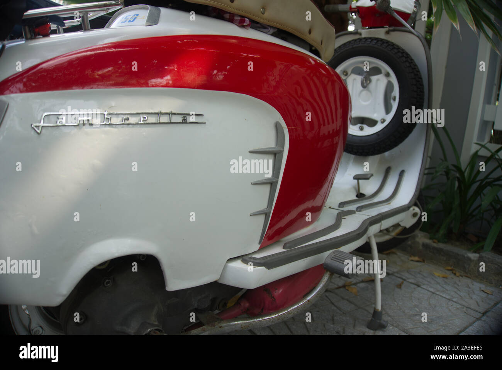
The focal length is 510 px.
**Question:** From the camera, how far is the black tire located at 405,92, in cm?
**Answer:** Maybe 160.8 cm.

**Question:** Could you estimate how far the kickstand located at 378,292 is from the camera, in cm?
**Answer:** 142.0 cm from the camera.

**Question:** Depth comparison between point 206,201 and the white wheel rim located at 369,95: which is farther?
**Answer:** Probably the white wheel rim located at 369,95.

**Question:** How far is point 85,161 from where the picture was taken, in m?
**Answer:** Estimated at 0.909 m.

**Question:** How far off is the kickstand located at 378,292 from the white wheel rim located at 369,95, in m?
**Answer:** It's about 0.696 m.

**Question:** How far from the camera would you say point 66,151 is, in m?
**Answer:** Estimated at 0.905 m.

